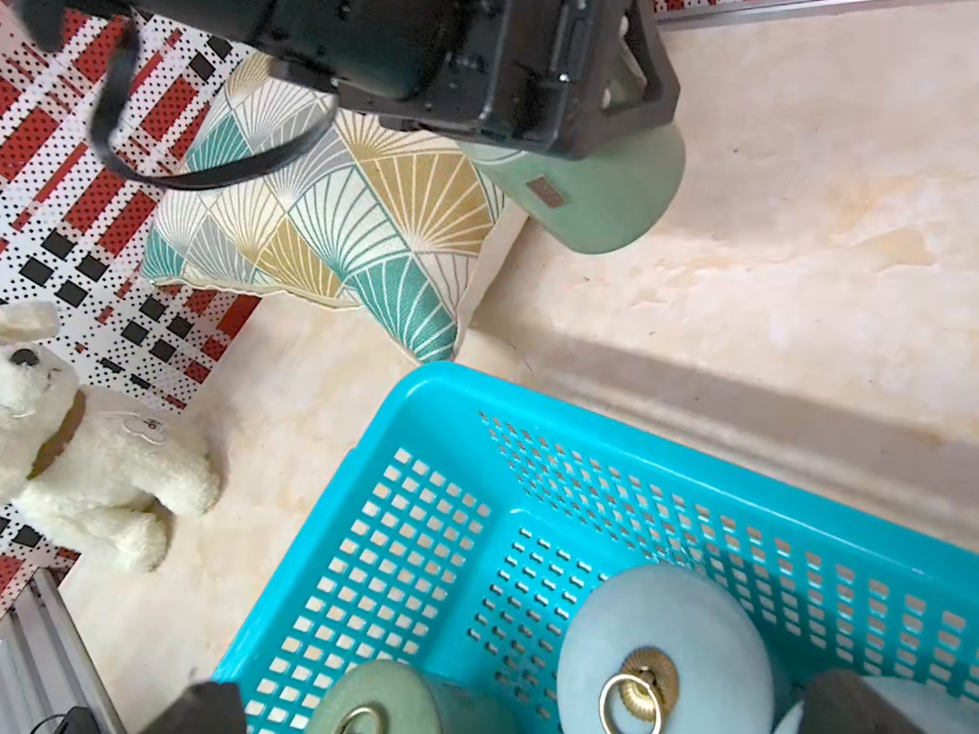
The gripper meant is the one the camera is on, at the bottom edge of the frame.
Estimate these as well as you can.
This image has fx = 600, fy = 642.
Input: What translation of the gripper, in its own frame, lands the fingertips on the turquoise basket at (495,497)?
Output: 1.5 cm left, 14.3 cm down and 24.9 cm forward
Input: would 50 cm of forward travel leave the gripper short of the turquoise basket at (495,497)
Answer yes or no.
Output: no
